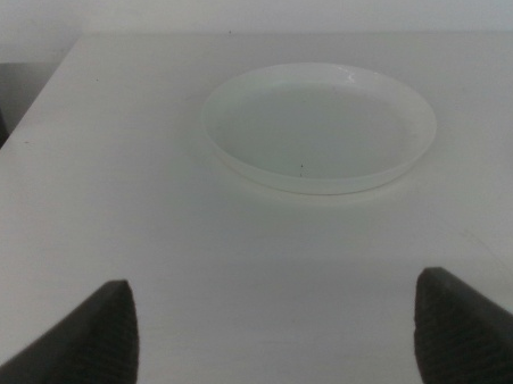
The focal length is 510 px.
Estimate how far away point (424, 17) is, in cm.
58.6
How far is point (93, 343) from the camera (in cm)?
9.2
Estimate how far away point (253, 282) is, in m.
0.289
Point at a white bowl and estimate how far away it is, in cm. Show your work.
Location: (321, 128)
Endpoints: (205, 128), (435, 128)
Apparent size = 435 - 205 = 230 px
Physical size: about 17.7 cm
Depth = focal length * physical size / apparent size = 510 * 17.7 / 230 = 39.2 cm
